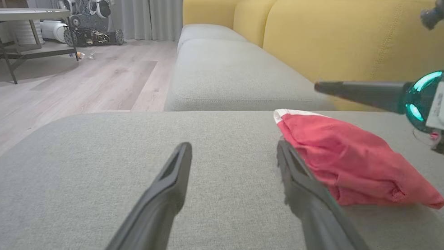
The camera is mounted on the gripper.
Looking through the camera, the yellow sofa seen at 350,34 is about 72.2 centimetres away.
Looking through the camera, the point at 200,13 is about 268.8 centimetres away.
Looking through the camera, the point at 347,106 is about 72.6 centimetres away.
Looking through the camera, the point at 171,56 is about 263.8 centimetres away.
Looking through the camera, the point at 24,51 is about 240.6 centimetres away.
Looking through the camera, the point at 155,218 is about 6.7 centimetres away.
